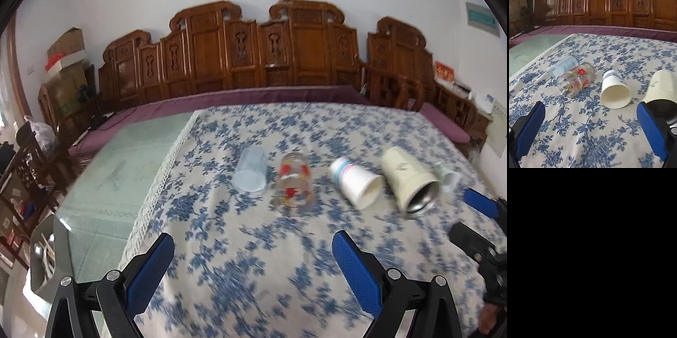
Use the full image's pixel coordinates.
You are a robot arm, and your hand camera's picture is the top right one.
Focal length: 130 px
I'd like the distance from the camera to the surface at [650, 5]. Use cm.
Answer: 101 centimetres
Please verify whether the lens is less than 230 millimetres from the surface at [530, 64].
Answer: no
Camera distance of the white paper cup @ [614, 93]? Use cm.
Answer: 29 centimetres
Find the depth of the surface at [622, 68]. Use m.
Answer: 0.44 metres
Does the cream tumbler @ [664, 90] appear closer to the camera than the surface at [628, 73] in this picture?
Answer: yes
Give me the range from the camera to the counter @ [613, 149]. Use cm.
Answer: 23 centimetres
